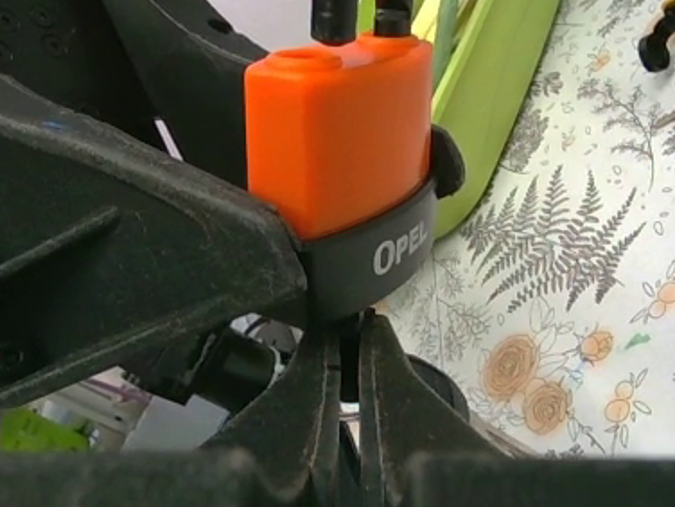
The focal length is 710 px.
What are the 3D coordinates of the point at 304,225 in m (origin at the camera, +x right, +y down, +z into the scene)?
(-0.005, -0.004, 0.110)

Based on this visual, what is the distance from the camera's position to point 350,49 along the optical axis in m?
0.111

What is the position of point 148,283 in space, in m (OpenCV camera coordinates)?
(-0.032, 0.005, 0.121)

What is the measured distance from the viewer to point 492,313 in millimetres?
423

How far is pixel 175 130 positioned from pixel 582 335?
0.248 meters

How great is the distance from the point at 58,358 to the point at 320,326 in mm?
54

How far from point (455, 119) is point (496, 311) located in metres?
0.131

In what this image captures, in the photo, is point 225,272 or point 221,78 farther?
point 221,78

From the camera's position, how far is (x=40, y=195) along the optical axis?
0.127 m

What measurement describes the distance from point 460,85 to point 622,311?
19.3cm

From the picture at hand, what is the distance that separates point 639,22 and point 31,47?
0.409 metres

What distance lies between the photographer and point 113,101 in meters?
0.186

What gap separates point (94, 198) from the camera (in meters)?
0.121

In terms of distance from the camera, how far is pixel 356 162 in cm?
11.1

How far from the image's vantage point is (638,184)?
1.242 ft

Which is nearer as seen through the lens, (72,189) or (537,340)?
(72,189)

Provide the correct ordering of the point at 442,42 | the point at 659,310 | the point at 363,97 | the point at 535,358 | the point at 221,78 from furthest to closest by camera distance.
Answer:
1. the point at 442,42
2. the point at 535,358
3. the point at 659,310
4. the point at 221,78
5. the point at 363,97

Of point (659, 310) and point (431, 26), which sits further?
point (431, 26)

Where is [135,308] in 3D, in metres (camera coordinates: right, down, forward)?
(-0.035, 0.009, 0.124)

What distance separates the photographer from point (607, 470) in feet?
0.110

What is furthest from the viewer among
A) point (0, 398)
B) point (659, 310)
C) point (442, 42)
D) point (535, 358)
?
point (442, 42)

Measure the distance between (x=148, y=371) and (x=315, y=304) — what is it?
1.439ft

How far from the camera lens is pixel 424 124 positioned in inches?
4.92
